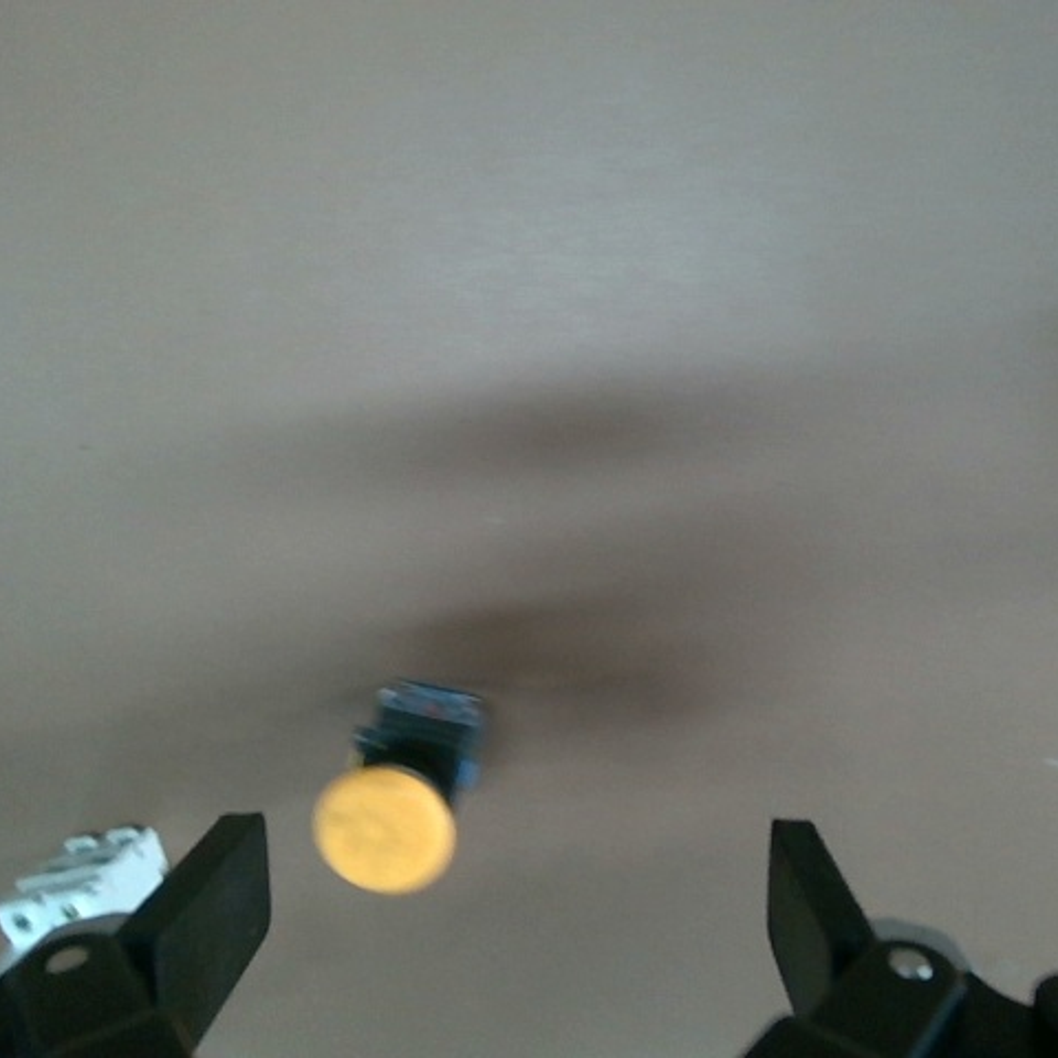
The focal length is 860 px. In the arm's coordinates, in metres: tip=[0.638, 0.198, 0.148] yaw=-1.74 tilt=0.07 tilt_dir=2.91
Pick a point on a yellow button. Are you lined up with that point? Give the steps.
Yellow button: pixel (384, 825)
Spot straight below the gripper: (551, 619)
Error right in the image ≈ -0.047 m
Error up in the image ≈ -0.039 m
Image right, in the arm's axes = (cos(yaw), sin(yaw)) = (cos(-1.74), sin(-1.74)) = (-0.168, -0.986)
Image up, in the arm's axes = (-sin(yaw), cos(yaw)) = (0.986, -0.168)
Move = error right * image right + error up * image up = -0.047 * (-0.168, -0.986) + (-0.039) * (0.986, -0.168) = (-0.031, 0.053) m
New position = tip + move = (0.638, 0.198) + (-0.031, 0.053) = (0.607, 0.251) m
Length of the move = sqrt((-0.031)^2 + 0.053^2) = 0.061 m
Lined up (within 0.02 m)? 0.061 >= 0.02, so no
